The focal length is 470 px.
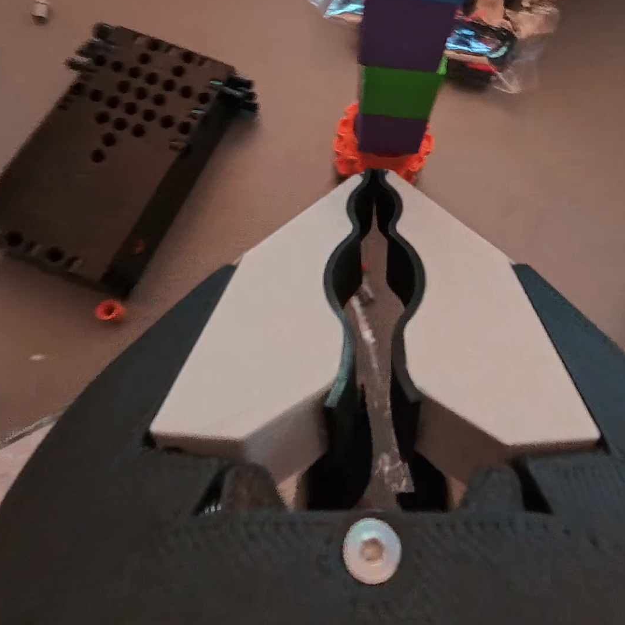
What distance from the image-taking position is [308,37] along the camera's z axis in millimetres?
221

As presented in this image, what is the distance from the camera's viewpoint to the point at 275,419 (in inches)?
2.80

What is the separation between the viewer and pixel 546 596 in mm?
49

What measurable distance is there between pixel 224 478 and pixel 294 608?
0.063 ft

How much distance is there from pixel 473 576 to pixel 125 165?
182 millimetres

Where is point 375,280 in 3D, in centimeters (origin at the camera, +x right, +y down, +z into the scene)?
(2.8, -1.5, 19.7)

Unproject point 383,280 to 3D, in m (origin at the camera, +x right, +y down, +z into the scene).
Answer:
(0.031, -0.015, 0.197)

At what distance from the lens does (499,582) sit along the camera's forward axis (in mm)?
51

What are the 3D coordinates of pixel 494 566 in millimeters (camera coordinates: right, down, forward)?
(19, 25, 52)

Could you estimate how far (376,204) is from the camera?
0.128 meters

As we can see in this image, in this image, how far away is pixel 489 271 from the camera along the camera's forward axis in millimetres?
89

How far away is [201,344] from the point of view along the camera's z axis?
0.274 ft

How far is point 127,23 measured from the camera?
0.227m

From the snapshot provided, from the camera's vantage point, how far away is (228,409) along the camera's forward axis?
74mm
